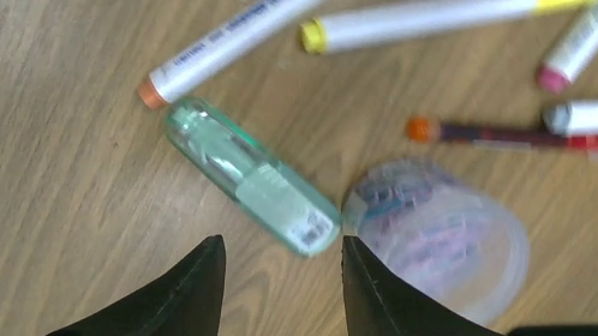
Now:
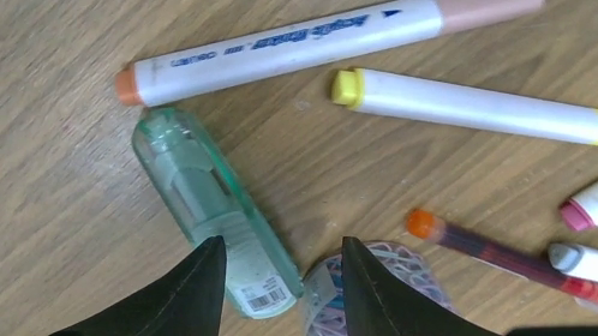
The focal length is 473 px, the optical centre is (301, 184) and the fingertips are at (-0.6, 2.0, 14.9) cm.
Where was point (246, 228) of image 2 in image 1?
[277, 177]
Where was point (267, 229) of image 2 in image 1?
[295, 176]
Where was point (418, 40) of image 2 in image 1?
out of view
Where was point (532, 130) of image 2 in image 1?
[476, 21]
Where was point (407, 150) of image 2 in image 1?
[383, 72]
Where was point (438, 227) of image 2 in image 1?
[435, 129]
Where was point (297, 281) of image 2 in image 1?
[334, 211]
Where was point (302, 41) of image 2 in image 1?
[263, 11]
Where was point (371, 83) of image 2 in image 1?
[330, 26]
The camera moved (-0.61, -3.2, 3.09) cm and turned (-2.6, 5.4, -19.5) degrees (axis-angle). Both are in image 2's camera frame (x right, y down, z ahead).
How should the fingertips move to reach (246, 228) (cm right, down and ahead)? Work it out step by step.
In image 1: (277, 177)
Lens distortion: small
With the camera's turn undone = (277, 177) rotated by (2.6, -5.4, 19.5) degrees = (240, 140)
Shift in y = 140 - 228 = -88 px
Pixels from centre = 140 - 184 = -44 px
Depth = (focal length * move down - pixels from centre * move ahead) / shift = (473 * (-3.2) - (-44) * 3.09) / (-88) = (-1513.6 - (-135.96)) / (-88) = -1377.64 / (-88) = 15.7 cm
Right of the camera = (x - centre x) * depth / focal length = (246 - 301) * 15.7 / 473 = -1.8 cm
Down from the camera = (y - centre y) * depth / focal length = (228 - 184) * 15.7 / 473 = 1.5 cm
Offset = (right, down, depth) - fingertips = (-1.8, 1.5, 15.7) - (-0.6, 2.0, 14.9) = (-1.2, -0.5, 0.8) cm
If I closed now, would that point be between the fingertips? maybe
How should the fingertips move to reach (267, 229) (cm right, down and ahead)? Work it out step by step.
In image 1: (295, 176)
Lens distortion: small
With the camera's turn undone = (295, 176) rotated by (2.6, -5.4, 19.5) degrees = (258, 146)
Shift in y = 146 - 229 = -83 px
Pixels from centre = 146 - 184 = -38 px
Depth = (focal length * move down - pixels from centre * move ahead) / shift = (473 * (-3.2) - (-38) * 3.09) / (-83) = (-1513.6 - (-117.42)) / (-83) = -1396.18 / (-83) = 16.8 cm
Right of the camera = (x - centre x) * depth / focal length = (267 - 301) * 16.8 / 473 = -1.2 cm
Down from the camera = (y - centre y) * depth / focal length = (229 - 184) * 16.8 / 473 = 1.6 cm
Offset = (right, down, depth) - fingertips = (-1.2, 1.6, 16.8) - (-0.6, 2.0, 14.9) = (-0.6, -0.4, 1.9) cm
If I closed now, would that point be between the fingertips? maybe
